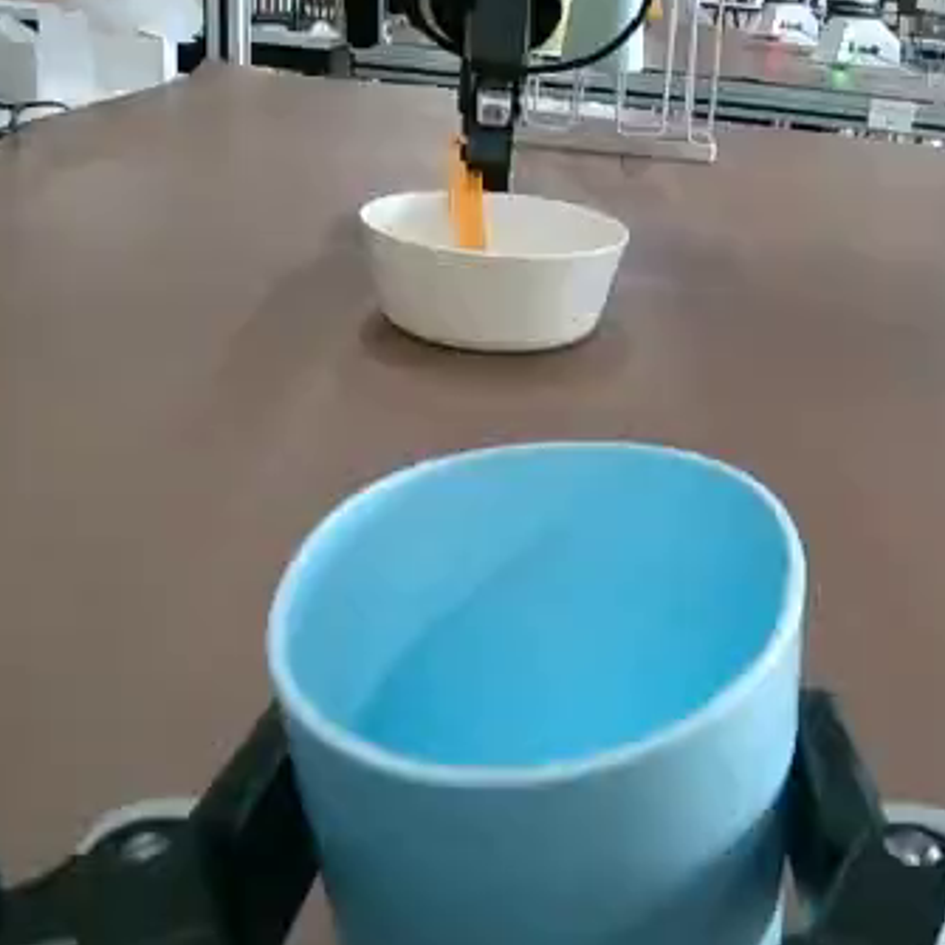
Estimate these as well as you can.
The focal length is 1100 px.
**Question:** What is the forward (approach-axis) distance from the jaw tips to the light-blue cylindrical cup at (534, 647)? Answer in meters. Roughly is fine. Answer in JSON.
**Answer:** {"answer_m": 0.02}

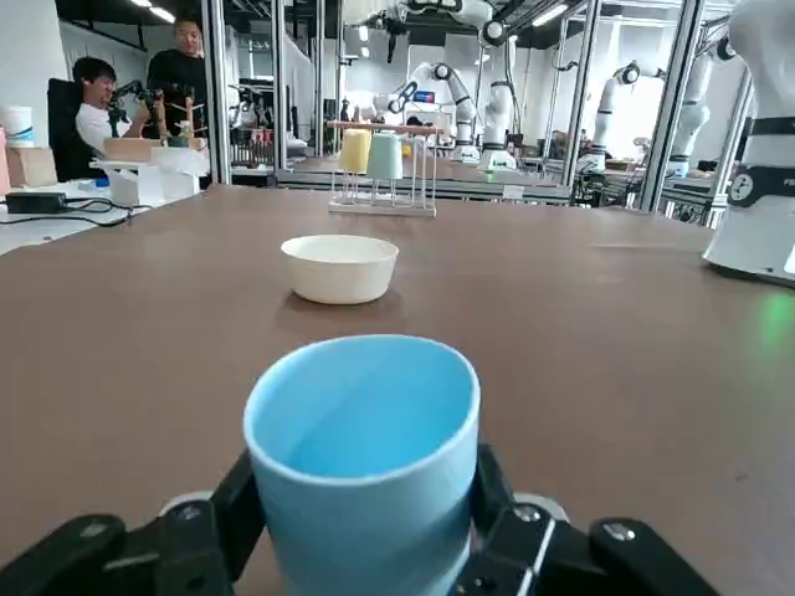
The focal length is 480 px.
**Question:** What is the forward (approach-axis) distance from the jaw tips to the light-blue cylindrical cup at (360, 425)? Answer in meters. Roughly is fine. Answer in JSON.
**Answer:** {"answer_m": 0.02}

